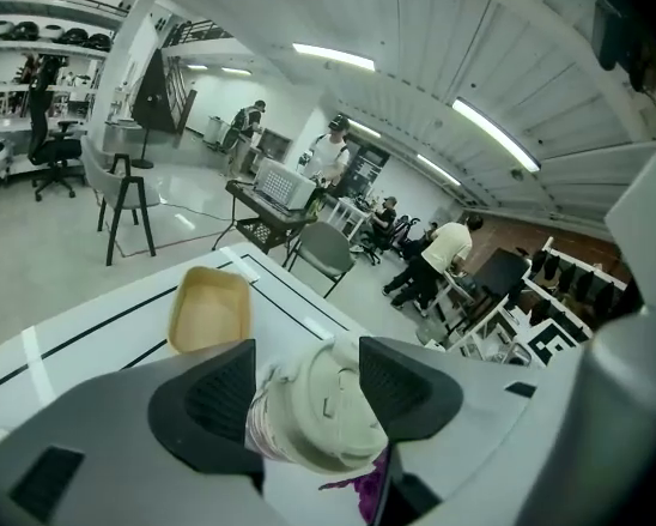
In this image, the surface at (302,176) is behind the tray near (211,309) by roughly 111.4 cm.
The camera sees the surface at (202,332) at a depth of 23.7 cm.
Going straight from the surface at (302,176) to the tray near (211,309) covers 137.5 cm.
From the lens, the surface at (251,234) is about 147.1 cm away.
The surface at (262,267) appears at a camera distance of 46.1 cm.
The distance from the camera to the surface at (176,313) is 21.1 cm.
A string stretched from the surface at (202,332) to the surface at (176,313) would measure 5.2 cm.
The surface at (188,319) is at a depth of 23.6 cm.
